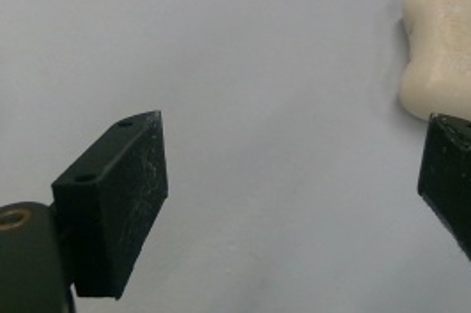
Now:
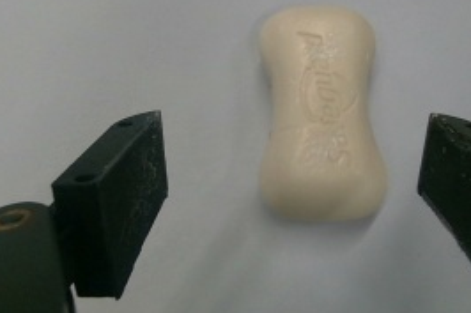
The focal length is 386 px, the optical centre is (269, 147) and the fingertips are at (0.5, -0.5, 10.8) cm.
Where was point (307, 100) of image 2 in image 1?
[444, 35]
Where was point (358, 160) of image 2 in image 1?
out of view
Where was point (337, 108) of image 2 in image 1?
[465, 43]
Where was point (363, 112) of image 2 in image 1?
out of view
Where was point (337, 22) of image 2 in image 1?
out of view
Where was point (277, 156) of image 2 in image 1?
[420, 68]
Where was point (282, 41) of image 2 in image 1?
out of view
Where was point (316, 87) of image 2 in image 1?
[450, 28]
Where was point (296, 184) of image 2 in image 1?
[434, 85]
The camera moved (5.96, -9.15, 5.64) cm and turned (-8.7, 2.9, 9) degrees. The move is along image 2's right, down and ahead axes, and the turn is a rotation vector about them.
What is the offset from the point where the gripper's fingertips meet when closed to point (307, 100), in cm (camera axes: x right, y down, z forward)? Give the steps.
Match in image 1: (444, 35)
Lens distortion: small
With the camera's turn undone = (444, 35) rotated by (8.7, -2.9, -9) degrees = (406, -55)
Parallax in y = -55 - 100 = -155 px
Pixels from centre = -55 - 147 = -202 px
Depth = (focal length * move down - pixels from centre * move ahead) / parallax = (386 * (-9.15) - (-202) * 5.64) / (-155) = (-3531.9 - (-1139.28)) / (-155) = -2392.62 / (-155) = 15.4 cm
Right of the camera = (x - centre x) * depth / focal length = (307 - 269) * 15.4 / 386 = 1.5 cm
Down from the camera = (y - centre y) * depth / focal length = (100 - 147) * 15.4 / 386 = -1.9 cm
From the fingertips = (right, down, depth) - fingertips = (1.5, -1.9, 15.4) - (0.5, -0.5, 10.8) = (1.0, -1.4, 4.6) cm
Would closing now pinch that exact spot? no
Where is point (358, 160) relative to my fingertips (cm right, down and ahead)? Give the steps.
Match in image 1: out of view, so can't triangulate
Depth by eye ~ 14.7 cm
Right of the camera = (x - centre x) * depth / focal length = (358 - 269) * 14.7 / 386 = 3.4 cm
Down from the camera = (y - centre y) * depth / focal length = (160 - 147) * 14.7 / 386 = 0.5 cm
From the fingertips = (right, down, depth) - fingertips = (3.4, 0.5, 14.7) - (0.5, -0.5, 10.8) = (2.9, 1.0, 3.9) cm
Would closing now pinch that exact spot? no
